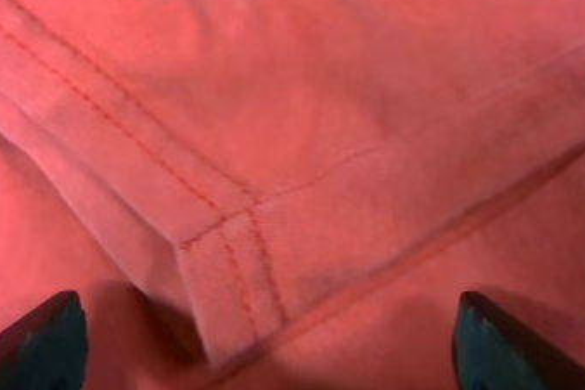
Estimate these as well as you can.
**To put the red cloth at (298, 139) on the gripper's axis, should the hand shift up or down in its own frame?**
Up.

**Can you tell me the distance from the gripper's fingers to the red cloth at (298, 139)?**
0.033 m.

